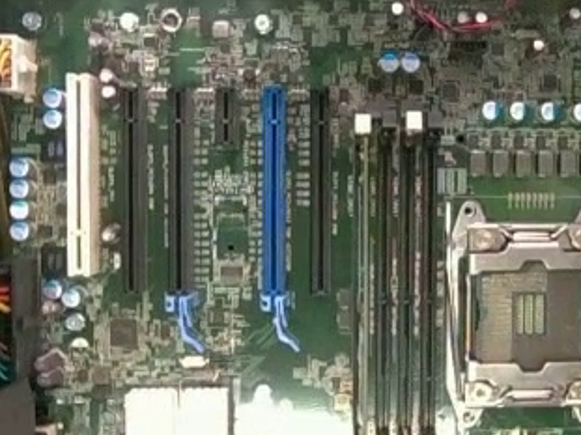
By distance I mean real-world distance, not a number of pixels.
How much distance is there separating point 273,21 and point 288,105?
0.038 m

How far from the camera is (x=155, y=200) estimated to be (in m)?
0.336

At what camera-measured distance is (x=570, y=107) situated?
1.049ft

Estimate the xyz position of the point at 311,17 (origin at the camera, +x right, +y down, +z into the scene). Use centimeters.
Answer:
(1.0, -8.9, 32.9)

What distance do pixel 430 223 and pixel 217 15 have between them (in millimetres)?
132

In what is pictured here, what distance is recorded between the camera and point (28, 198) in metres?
0.336

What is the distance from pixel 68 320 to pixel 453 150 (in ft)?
0.612

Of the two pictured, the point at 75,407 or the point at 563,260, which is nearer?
the point at 563,260

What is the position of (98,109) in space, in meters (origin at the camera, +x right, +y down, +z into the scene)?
(-0.083, -0.047, 0.332)

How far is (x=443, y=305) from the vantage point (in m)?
0.328

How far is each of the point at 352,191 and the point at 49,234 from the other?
13.4cm

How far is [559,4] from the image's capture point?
31.9cm

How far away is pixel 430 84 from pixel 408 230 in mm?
66

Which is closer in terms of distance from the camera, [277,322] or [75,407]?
[277,322]

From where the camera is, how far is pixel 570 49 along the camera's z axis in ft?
1.054

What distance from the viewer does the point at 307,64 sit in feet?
1.080

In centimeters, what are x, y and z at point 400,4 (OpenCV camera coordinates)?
(4.8, -9.2, 31.3)

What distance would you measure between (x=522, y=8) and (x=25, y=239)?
0.242 metres

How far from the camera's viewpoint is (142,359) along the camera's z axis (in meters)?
0.339

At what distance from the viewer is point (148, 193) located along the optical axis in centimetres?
33.5
